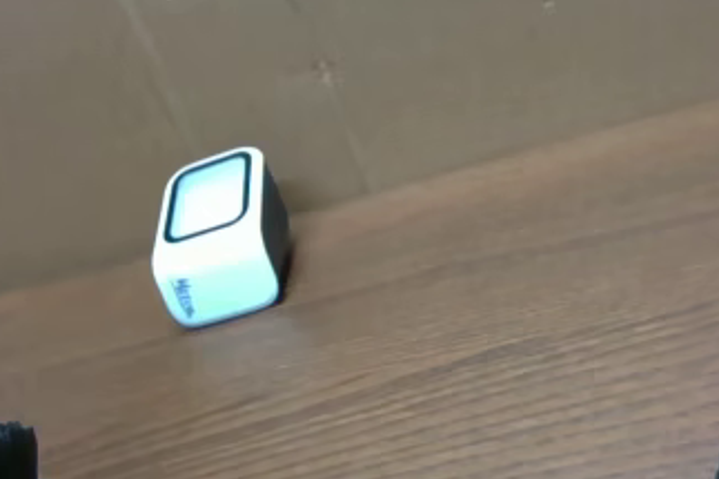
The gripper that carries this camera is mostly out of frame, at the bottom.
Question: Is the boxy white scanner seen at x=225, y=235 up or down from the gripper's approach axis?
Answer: down

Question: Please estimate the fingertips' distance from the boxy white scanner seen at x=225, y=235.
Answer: 44.4 cm

